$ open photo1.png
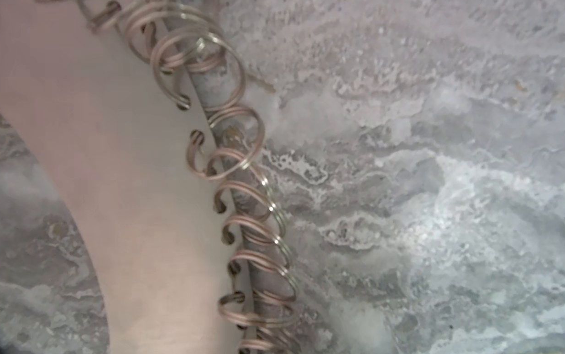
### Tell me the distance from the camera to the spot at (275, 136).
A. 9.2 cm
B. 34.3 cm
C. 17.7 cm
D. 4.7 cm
A. 9.2 cm

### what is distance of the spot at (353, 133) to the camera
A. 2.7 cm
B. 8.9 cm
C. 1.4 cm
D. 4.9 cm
B. 8.9 cm

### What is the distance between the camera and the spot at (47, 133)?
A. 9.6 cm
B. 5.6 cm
A. 9.6 cm

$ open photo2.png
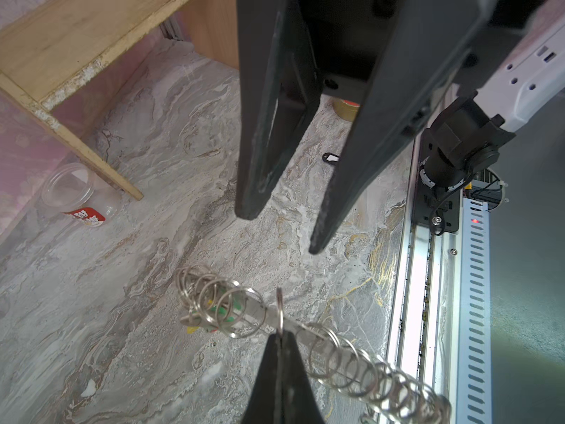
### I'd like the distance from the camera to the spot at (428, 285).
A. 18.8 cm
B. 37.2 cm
B. 37.2 cm

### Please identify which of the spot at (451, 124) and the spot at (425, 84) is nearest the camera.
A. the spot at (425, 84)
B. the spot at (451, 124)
A. the spot at (425, 84)

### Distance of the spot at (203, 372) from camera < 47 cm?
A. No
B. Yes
B. Yes

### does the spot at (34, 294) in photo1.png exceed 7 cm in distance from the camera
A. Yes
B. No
A. Yes

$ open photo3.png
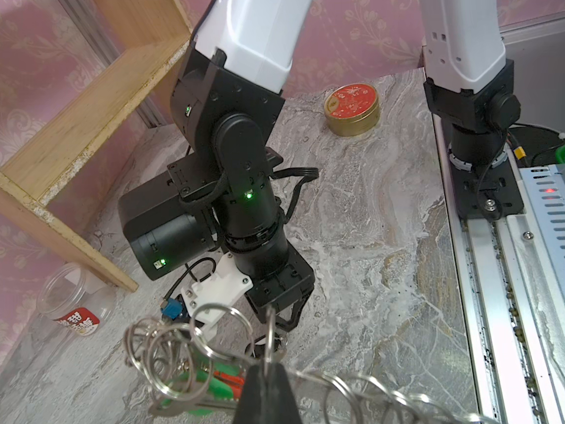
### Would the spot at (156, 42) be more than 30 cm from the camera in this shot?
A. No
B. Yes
B. Yes

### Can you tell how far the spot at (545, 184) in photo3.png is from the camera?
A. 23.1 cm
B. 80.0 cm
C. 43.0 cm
C. 43.0 cm

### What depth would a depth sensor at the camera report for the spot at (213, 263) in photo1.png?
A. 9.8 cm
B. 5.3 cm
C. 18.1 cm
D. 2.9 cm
A. 9.8 cm

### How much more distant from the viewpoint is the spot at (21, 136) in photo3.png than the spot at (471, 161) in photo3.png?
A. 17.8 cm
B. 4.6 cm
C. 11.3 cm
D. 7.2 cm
A. 17.8 cm

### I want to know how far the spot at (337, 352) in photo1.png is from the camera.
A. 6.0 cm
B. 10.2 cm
B. 10.2 cm

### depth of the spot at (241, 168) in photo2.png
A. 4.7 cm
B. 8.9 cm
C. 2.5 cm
B. 8.9 cm

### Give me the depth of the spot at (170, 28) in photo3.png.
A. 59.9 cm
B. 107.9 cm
A. 59.9 cm

